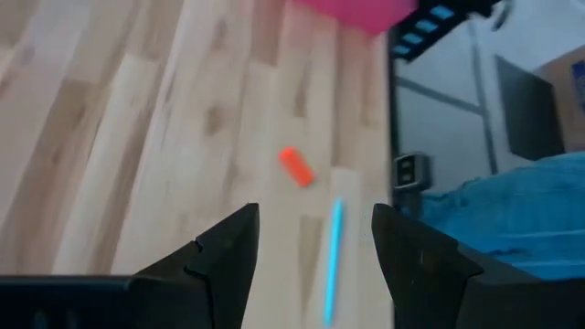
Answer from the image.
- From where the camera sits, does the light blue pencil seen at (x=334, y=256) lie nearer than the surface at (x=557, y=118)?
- Yes
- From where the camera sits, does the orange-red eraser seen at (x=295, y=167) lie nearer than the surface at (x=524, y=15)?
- Yes
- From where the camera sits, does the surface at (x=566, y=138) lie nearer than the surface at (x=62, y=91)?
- No
